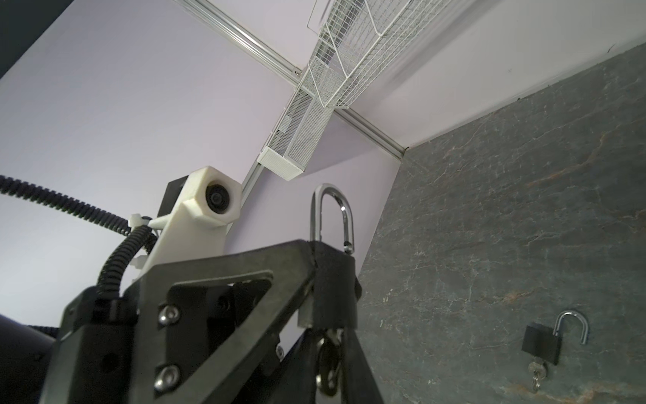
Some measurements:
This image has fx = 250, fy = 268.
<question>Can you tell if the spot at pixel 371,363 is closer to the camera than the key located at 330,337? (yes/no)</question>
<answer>No.</answer>
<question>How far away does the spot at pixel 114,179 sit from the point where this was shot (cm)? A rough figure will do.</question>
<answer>About 61 cm.</answer>
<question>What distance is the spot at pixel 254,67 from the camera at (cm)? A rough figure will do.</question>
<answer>About 75 cm.</answer>
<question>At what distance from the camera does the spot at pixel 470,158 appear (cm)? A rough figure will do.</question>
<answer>About 54 cm.</answer>
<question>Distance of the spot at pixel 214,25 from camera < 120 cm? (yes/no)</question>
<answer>Yes.</answer>
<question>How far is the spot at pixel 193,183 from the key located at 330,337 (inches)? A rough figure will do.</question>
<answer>About 5 in.</answer>
